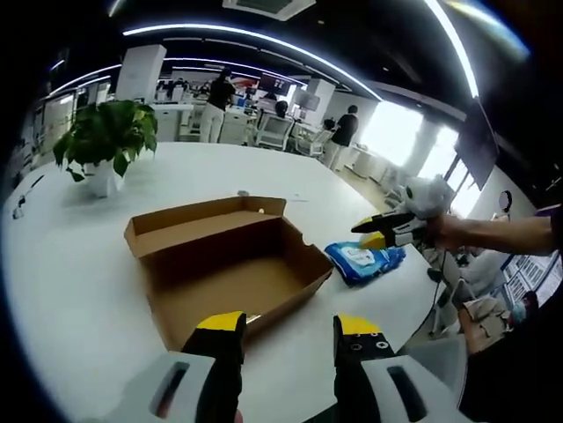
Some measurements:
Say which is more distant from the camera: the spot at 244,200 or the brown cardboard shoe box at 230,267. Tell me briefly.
The spot at 244,200, it's more distant.

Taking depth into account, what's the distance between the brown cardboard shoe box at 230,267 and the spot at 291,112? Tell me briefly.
Around 362.6 cm, point to point.

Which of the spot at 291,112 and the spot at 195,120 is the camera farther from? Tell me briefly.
That's the spot at 291,112.

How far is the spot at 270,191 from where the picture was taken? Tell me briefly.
The depth is 65.1 cm.

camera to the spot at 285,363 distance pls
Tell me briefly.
Roughly 23.6 cm.

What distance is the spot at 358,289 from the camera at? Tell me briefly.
Its depth is about 41.4 cm.

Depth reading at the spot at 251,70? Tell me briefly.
Somewhere near 431.5 cm.

